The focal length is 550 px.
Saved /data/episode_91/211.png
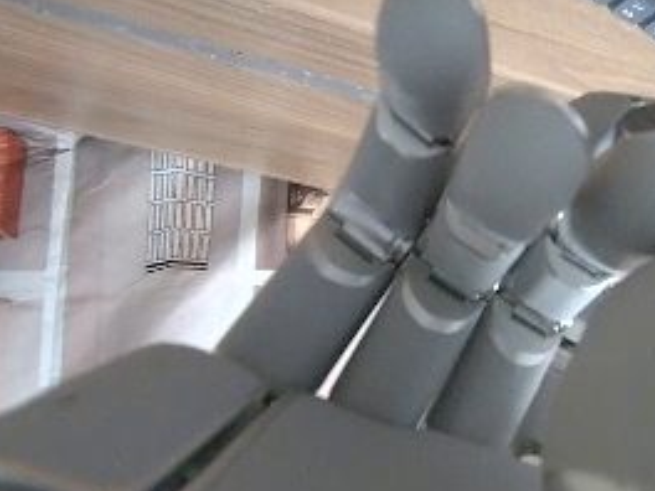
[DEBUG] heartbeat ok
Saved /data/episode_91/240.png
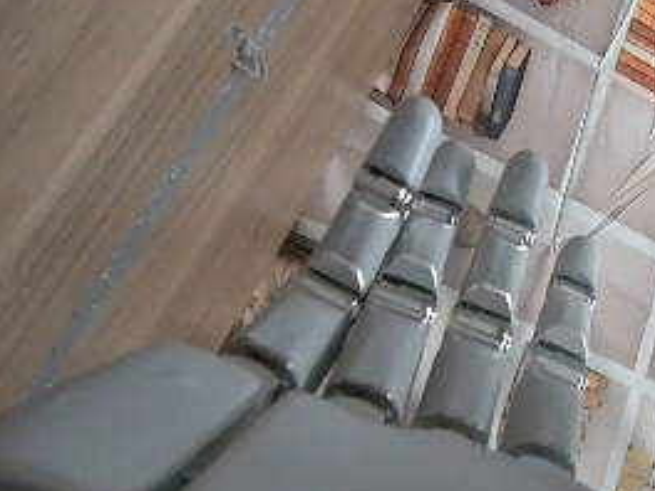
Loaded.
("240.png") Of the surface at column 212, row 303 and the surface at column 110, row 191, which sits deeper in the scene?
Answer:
surface at column 212, row 303
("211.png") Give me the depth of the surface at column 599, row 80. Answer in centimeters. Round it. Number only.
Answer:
32
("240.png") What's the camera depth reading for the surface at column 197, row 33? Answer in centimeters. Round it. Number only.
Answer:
34
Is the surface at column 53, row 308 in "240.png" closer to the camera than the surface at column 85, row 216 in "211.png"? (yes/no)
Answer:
Yes
